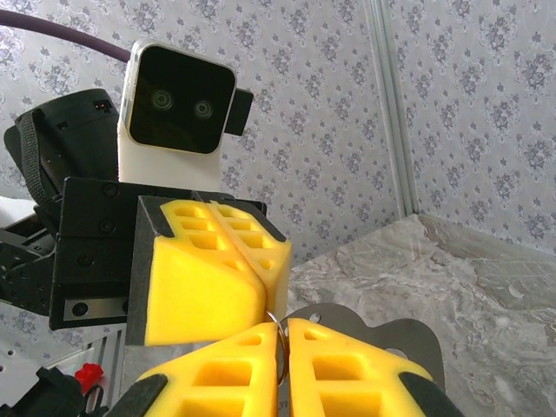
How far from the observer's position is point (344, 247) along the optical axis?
30.69 inches

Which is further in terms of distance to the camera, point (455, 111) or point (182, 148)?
point (455, 111)

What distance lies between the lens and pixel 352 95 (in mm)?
773

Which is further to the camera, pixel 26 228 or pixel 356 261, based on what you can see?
pixel 356 261

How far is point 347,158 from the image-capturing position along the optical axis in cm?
80.6

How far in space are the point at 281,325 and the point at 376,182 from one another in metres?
0.807

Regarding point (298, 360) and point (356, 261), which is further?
point (356, 261)

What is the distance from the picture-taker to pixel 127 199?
5.74 inches

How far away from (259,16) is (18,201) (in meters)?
0.573

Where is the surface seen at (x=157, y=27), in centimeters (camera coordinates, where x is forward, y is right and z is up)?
(60.9, -22.0, 32.9)

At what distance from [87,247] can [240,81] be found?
606 millimetres

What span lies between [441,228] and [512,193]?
0.520 feet

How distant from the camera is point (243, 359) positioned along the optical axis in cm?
7.1

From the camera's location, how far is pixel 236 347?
75 millimetres

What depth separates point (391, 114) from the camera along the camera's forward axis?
802mm

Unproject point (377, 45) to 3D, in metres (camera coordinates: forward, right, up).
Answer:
(0.755, 0.220, 0.366)

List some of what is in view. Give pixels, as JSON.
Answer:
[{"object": "keyring", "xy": [275, 320]}]

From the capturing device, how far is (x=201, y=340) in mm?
97
